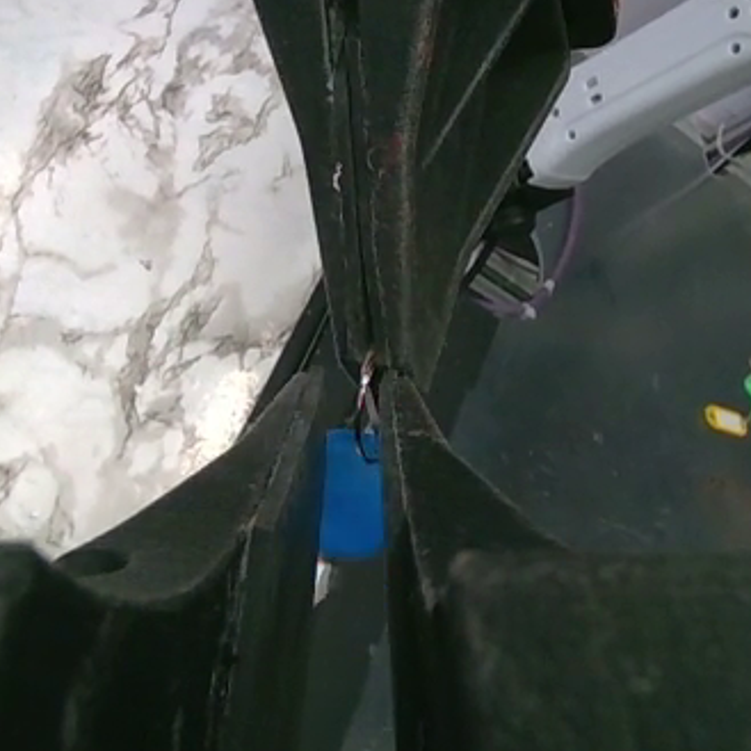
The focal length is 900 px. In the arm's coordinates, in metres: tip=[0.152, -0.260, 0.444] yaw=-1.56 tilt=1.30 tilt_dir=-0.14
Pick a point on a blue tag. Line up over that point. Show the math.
Blue tag: pixel (361, 514)
Where the gripper would land: (19, 575)
Gap right in the picture ≈ 0.006 m
Gap up in the picture ≈ -0.018 m, after correcting for the viewing angle (in raw pixels, the point is above the landing spot)
Picture right, in the arm's axes = (cos(yaw), sin(yaw)) = (cos(-1.56), sin(-1.56)) = (0.011, -1.000)
Picture up, in the arm's axes = (-sin(yaw), cos(yaw)) = (1.000, 0.011)
Move = gap right · picture right + gap up · picture up = 0.006 · (0.011, -1.000) + (-0.018) · (1.000, 0.011) = (-0.018, -0.006) m
New position = tip + move = (0.152, -0.260) + (-0.018, -0.006) = (0.134, -0.266) m
Length of the move = √((-0.018)² + (-0.006)²) = 0.019 m
Already lined up (within 0.02 m)? 0.019 < 0.02, so yes
